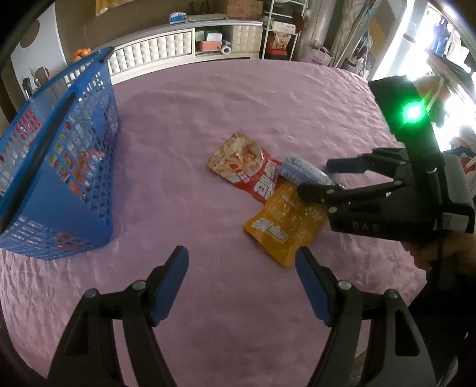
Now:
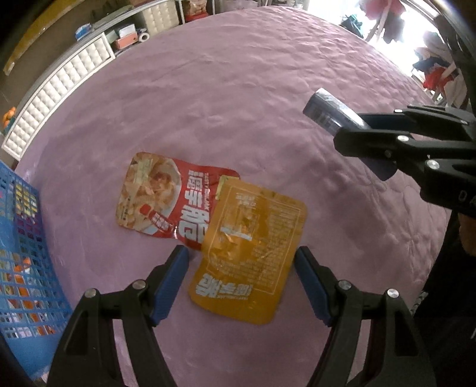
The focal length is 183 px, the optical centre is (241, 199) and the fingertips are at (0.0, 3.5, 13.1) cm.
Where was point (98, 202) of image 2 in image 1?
[190, 150]
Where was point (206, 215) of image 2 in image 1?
[274, 185]
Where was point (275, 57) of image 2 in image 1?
[335, 115]
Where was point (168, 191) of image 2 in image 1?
[253, 163]
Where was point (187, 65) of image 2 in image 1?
[277, 95]
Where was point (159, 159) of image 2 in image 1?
[252, 143]
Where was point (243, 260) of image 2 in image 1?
[290, 217]
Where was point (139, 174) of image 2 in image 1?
[235, 144]
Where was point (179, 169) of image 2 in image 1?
[263, 155]
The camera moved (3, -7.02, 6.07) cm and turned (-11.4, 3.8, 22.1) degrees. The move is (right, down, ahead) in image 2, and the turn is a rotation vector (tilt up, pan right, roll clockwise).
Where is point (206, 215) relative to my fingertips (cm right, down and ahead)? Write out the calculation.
Same point in image 1: (274, 185)
Lens distortion: small
With the camera's turn undone = (274, 185) rotated by (11.4, -3.8, -22.1) degrees = (248, 139)
Disparity in y = 139 − 215 = -76 px
Pixels from centre = 139 − 199 = -60 px
Depth = (focal length × move down − pixels from centre × move ahead) / disparity = (183 × (-7.02) − (-60) × 6.07) / (-76) = (-1284.66 − (-364.2)) / (-76) = -920.46 / (-76) = 12.1 cm
Right of the camera = (x − centre x) × depth / focal length = (206 − 241) × 12.1 / 183 = -2.3 cm
Down from the camera = (y − centre y) × depth / focal length = (215 − 199) × 12.1 / 183 = 1.1 cm
Offset = (right, down, depth) − fingertips = (-2.3, 1.1, 12.1) − (0.0, 3.5, 13.1) = (-2.3, -2.4, -1.0) cm
Would the fingertips close on that exact spot? no
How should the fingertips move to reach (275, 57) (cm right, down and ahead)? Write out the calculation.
Same point in image 1: (335, 115)
Lens distortion: too large to triangulate
Depth by eye ≈ 18.0 cm
Right of the camera ≈ 4.4 cm
Down from the camera ≈ -18.4 cm
Offset = (right, down, depth) − fingertips = (4.4, -18.4, 18.0) − (0.0, 3.5, 13.1) = (4.4, -21.9, 4.9) cm
Would the fingertips close on that exact spot? no
